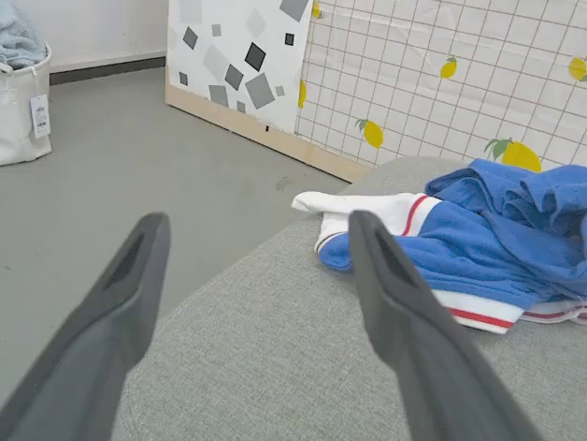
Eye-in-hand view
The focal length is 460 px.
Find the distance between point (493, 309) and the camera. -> 29 centimetres.
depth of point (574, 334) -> 32 centimetres.
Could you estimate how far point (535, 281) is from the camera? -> 30 centimetres.
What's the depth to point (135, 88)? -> 161 centimetres.
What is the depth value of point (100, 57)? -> 165 centimetres.
